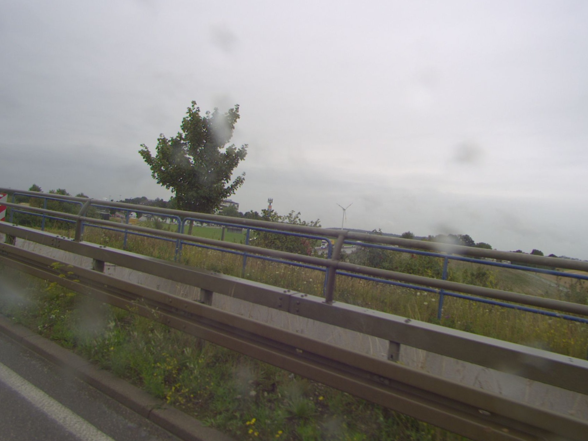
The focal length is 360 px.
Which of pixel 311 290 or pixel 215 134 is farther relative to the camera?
pixel 215 134

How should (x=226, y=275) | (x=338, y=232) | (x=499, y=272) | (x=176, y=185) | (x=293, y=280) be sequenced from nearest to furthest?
(x=338, y=232) < (x=499, y=272) < (x=293, y=280) < (x=226, y=275) < (x=176, y=185)

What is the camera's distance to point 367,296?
22.0 feet

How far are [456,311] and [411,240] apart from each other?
11.9 feet

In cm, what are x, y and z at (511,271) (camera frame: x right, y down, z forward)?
(381, 86, 614)

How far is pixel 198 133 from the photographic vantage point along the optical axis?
15.6 metres

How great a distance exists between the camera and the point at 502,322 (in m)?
5.37

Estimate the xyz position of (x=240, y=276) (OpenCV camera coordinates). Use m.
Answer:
(-1.14, 1.16, 7.82)

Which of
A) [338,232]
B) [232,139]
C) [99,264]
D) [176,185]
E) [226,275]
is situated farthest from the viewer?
[232,139]

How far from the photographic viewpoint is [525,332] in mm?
5801

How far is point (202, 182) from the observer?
15.3 m

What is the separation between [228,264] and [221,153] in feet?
32.0

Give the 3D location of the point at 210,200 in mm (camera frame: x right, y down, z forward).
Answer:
(-3523, -781, 15455)

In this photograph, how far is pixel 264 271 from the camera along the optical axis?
846cm

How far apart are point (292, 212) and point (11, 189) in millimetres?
9732

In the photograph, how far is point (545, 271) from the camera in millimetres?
5015

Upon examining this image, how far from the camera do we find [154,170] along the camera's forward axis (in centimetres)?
1620

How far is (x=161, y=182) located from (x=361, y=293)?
440 inches

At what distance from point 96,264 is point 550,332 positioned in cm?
620

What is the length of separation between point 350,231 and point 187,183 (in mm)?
13531

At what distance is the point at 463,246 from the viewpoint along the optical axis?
8.35 ft

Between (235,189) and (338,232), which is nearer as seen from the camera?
(338,232)
